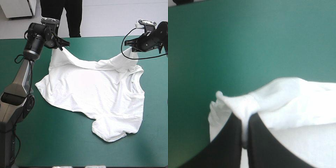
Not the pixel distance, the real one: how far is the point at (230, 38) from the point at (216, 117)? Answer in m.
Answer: 0.140 m
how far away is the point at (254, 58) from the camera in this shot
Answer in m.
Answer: 0.301 m
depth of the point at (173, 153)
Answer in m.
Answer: 0.276 m
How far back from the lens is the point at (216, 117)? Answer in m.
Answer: 0.281 m
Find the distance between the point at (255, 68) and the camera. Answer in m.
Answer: 0.297 m
